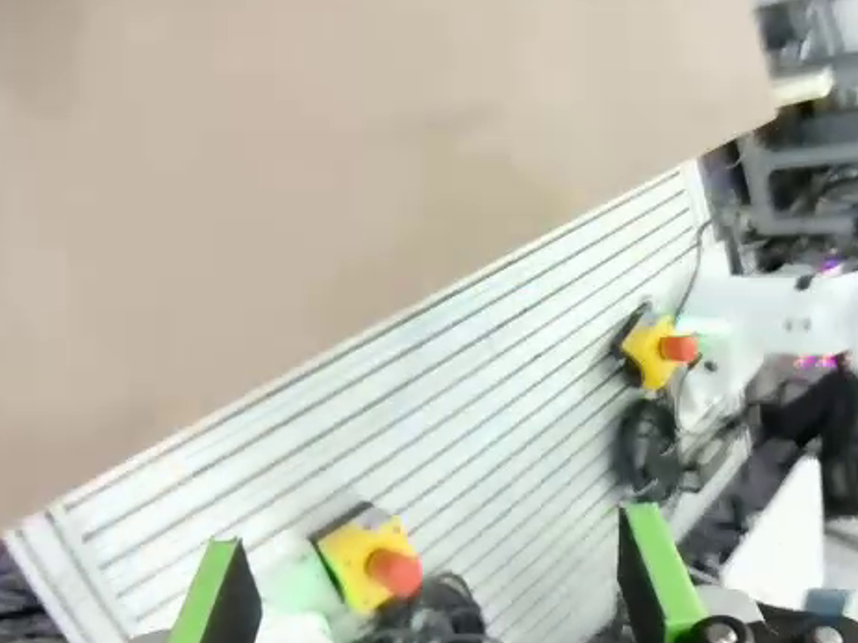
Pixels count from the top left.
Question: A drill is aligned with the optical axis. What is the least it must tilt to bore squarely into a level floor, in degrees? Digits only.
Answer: 38

